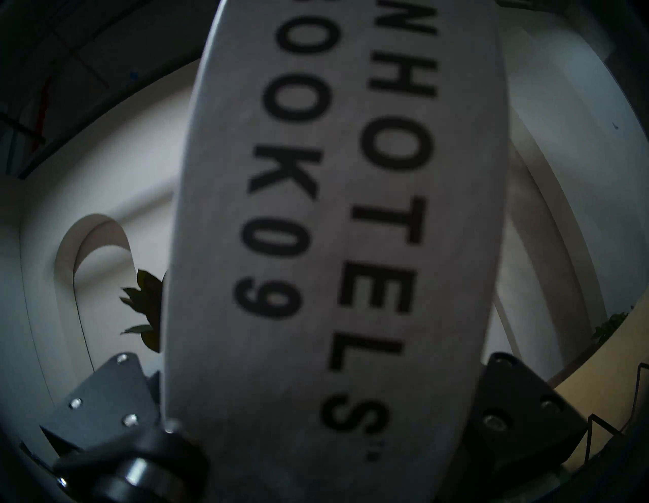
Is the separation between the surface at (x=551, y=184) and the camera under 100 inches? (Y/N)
Y
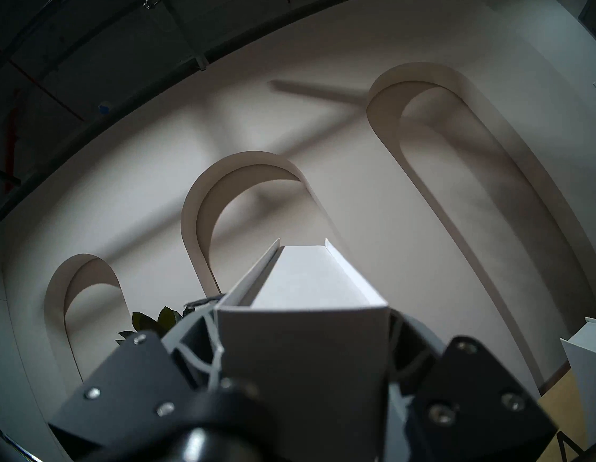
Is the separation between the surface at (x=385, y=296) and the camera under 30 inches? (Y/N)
N
